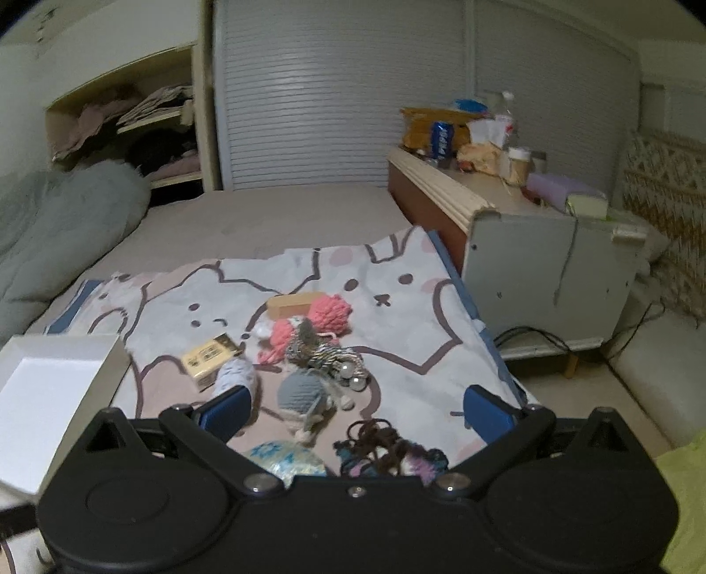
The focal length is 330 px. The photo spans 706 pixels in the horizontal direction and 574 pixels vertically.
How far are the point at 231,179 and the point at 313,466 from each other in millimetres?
1143

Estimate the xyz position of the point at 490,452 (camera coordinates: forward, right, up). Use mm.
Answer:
(64, 29, -32)

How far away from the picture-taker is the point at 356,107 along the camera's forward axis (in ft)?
3.27

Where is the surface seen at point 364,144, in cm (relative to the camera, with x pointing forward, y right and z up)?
(107.2, 1.5, 57.8)

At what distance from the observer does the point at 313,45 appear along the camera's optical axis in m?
0.86

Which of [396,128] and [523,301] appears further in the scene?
[396,128]

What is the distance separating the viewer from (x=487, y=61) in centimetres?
88.5

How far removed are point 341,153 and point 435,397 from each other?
100.1 centimetres

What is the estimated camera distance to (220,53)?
0.83 m

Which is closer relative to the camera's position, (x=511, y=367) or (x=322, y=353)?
(x=322, y=353)

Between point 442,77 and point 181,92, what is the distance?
0.97m

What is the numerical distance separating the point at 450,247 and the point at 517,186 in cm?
24.1

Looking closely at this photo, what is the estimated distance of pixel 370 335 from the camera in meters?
0.43

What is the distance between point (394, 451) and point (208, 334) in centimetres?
33.4

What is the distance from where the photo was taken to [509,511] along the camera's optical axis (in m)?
0.04

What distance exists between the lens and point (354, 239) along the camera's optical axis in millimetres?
699

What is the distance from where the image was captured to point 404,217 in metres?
0.81

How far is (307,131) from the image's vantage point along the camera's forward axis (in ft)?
3.40

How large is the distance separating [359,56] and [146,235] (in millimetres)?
915

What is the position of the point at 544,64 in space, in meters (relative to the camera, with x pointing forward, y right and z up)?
(0.869, 0.719, 0.950)

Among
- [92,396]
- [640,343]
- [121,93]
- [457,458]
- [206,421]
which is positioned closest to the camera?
[206,421]

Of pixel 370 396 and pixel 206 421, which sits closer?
pixel 206 421

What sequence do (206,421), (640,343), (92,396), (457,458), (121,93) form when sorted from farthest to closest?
(121,93) → (640,343) → (92,396) → (457,458) → (206,421)
